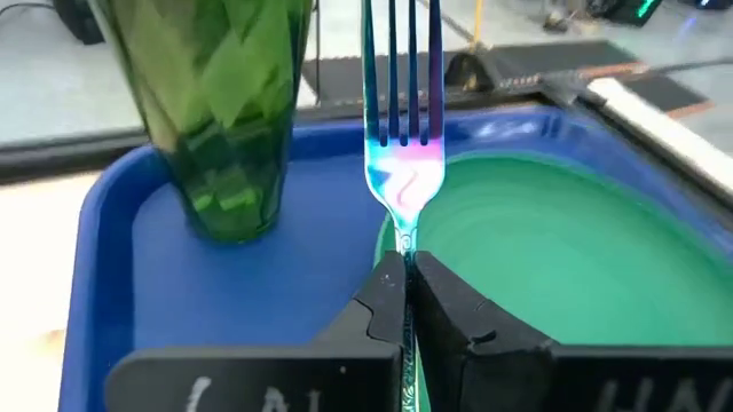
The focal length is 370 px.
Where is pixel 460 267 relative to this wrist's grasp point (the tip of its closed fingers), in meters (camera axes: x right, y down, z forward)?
(0.050, 0.019, 0.136)

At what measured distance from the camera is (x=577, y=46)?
10.231 ft

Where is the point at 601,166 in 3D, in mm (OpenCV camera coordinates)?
(232, -44, 368)

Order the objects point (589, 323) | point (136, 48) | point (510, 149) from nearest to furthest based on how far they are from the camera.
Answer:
point (136, 48), point (589, 323), point (510, 149)

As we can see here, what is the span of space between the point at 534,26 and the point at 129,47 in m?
3.884

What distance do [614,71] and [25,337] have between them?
3550mm

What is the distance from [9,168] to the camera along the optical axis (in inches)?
9.29

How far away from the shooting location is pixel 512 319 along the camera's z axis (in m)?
0.066

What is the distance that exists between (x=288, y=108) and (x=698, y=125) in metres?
3.210

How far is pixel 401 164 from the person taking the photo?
0.113 m

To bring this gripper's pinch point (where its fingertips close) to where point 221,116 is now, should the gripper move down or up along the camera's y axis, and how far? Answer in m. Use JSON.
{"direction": "up", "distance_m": 0.061}

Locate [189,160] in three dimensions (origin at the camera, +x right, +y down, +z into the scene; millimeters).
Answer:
(-89, -24, 183)

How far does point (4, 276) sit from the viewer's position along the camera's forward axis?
19.7cm

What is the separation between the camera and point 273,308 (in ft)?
0.699

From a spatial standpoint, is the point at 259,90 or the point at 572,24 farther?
the point at 572,24

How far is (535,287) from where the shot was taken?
248 millimetres

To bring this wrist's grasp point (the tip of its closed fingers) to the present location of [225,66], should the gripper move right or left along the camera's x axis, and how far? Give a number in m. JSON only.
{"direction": "left", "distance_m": 0.068}

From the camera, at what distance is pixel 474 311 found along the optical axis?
6.9cm

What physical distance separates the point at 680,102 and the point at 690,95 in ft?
0.764

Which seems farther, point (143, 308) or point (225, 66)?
point (143, 308)

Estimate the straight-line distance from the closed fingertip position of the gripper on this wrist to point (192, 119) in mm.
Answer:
120

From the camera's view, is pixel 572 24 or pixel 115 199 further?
pixel 572 24

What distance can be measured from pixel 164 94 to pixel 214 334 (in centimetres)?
12.3

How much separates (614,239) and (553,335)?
10.8cm

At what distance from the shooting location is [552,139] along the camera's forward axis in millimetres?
389

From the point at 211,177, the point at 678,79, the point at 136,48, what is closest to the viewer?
the point at 136,48

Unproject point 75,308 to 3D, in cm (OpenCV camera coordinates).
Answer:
(-13.6, 4.6, 17.0)
